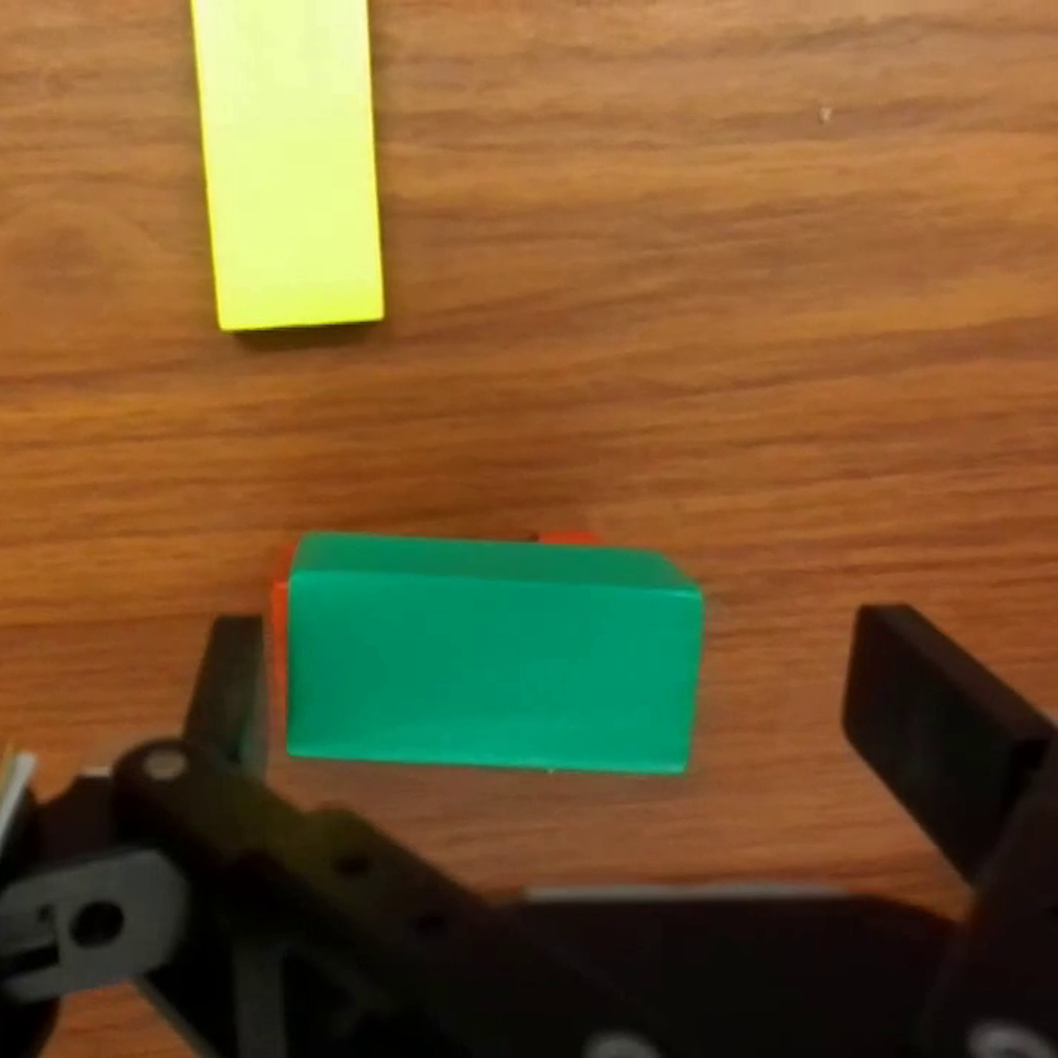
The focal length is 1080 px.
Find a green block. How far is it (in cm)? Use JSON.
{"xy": [487, 651], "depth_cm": 15.8}
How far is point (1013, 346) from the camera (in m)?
0.205
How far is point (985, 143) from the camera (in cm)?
19.7
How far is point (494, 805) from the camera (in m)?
0.228
